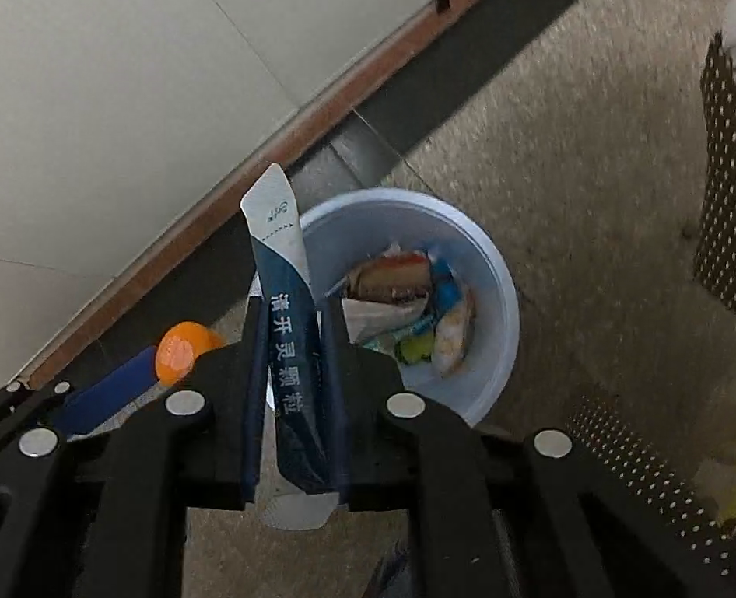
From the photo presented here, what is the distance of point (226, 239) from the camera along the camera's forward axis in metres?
0.734

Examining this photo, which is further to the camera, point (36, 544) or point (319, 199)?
point (319, 199)

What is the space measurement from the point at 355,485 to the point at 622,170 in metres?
0.713

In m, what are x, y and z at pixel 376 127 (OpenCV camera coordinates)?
(0.017, -0.257, 0.697)

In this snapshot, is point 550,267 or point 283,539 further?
point 283,539

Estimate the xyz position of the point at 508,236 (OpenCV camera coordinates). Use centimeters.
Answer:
(20.3, -8.3, 66.8)

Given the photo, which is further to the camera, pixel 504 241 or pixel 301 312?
pixel 504 241

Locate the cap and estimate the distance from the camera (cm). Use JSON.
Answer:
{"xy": [181, 351], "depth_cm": 18.9}

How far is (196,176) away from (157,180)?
68 millimetres

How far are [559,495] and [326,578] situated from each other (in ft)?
2.584

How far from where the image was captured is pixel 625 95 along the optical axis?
0.632 meters

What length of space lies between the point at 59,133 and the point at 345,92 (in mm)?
435

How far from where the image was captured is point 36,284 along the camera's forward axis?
54.0 cm

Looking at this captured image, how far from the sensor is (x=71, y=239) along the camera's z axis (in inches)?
20.31

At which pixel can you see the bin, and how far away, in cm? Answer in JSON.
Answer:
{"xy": [492, 289], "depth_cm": 44.7}

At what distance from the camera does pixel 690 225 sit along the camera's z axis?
2.030ft

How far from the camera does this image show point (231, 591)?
0.739 m

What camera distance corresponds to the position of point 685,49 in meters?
0.607

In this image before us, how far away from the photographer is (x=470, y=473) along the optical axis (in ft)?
0.234
